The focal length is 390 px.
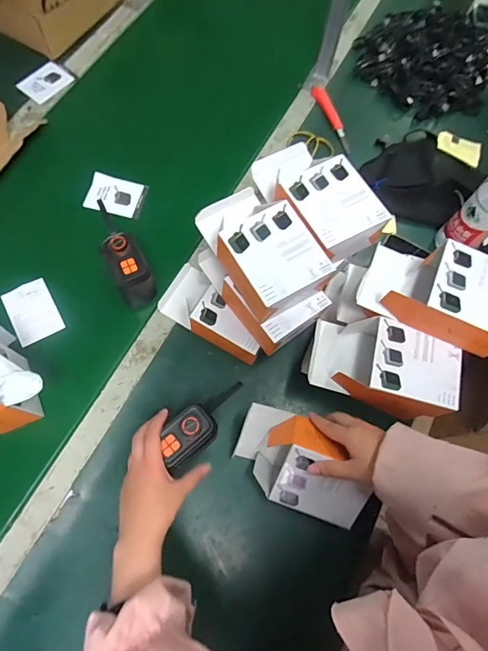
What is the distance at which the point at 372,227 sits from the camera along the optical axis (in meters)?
0.492

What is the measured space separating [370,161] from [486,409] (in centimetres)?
69.0

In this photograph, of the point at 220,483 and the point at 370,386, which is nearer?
the point at 370,386

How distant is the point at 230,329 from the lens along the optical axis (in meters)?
0.556

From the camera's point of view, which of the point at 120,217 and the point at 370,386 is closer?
the point at 370,386

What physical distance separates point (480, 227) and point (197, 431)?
0.524 m

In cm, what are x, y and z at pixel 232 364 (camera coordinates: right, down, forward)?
(-1.9, 6.1, 59.7)

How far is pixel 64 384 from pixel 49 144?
437 millimetres

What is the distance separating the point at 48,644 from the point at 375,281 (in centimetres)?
61.1

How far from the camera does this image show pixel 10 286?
0.612 m

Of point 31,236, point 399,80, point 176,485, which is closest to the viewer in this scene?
point 176,485

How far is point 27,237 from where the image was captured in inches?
24.91

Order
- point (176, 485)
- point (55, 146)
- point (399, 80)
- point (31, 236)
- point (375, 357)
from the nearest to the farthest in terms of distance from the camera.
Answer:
point (176, 485) → point (375, 357) → point (31, 236) → point (55, 146) → point (399, 80)

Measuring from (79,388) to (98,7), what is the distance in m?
0.755

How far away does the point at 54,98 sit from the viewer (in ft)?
2.441

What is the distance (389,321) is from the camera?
516mm

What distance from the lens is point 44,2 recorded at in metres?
0.731

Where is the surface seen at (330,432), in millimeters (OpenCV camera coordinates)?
(105, 130, 475)

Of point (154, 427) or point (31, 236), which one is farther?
point (31, 236)

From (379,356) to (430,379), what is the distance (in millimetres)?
68

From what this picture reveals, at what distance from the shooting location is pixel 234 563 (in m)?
0.509

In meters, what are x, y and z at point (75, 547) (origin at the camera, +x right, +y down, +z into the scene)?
(-0.220, 0.291, 0.492)

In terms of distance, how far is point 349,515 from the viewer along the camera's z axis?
486mm
